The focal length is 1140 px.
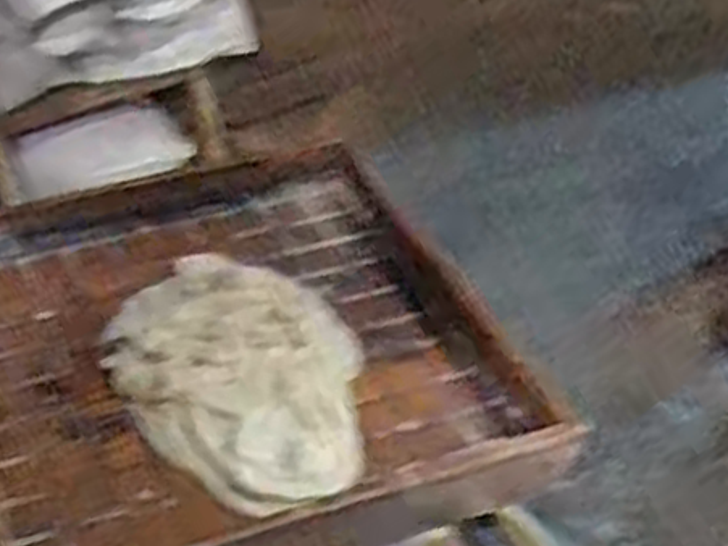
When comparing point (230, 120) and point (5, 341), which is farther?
point (230, 120)

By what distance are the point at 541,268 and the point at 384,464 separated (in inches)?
47.92

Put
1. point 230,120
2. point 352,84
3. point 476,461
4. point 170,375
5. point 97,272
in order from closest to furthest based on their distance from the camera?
point 476,461 < point 170,375 < point 97,272 < point 230,120 < point 352,84

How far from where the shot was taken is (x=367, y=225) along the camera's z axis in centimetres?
138.6

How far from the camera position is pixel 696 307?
7.401 feet

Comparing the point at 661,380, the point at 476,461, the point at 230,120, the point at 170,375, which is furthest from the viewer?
the point at 230,120

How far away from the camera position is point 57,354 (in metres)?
1.22

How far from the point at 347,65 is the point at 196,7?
0.94 m

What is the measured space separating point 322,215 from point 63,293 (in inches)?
12.76

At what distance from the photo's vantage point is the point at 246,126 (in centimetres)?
248.9

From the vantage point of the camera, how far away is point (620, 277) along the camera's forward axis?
7.530 feet

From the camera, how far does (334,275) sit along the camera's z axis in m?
1.36

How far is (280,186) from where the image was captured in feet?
4.55

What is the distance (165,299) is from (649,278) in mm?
1285

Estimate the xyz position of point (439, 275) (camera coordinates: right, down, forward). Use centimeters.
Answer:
(8.6, 0.3, 132.5)

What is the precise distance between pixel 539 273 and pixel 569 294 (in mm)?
70

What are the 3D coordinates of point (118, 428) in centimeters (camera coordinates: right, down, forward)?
(-24.7, 15.7, 113.2)

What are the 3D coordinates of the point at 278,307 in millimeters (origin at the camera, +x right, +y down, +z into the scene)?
(-91, 37, 1208)

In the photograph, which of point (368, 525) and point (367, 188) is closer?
point (368, 525)

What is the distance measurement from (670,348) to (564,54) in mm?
915

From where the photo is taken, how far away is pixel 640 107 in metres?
2.30

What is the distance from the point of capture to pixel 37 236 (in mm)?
1289

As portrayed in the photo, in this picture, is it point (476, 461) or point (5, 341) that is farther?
point (5, 341)
